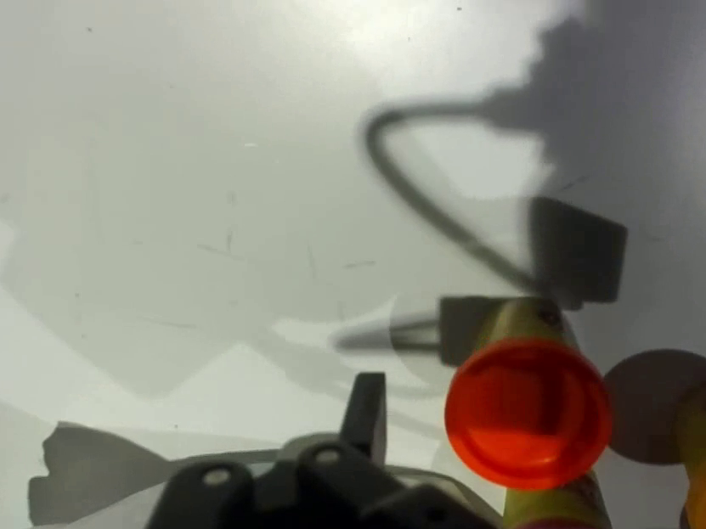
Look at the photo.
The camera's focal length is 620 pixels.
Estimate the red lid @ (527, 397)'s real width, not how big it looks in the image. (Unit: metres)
0.050 metres
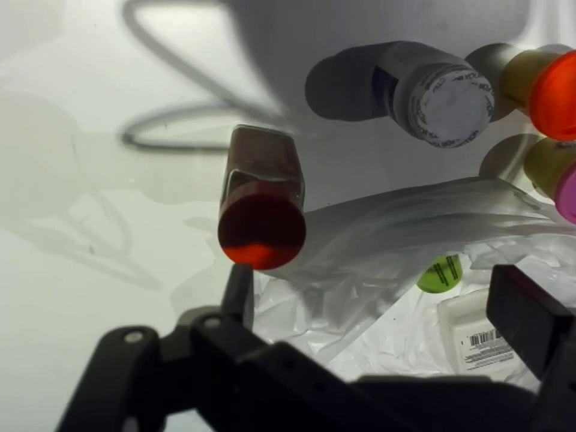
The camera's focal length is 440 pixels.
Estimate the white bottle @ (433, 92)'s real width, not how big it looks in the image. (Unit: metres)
0.045 metres
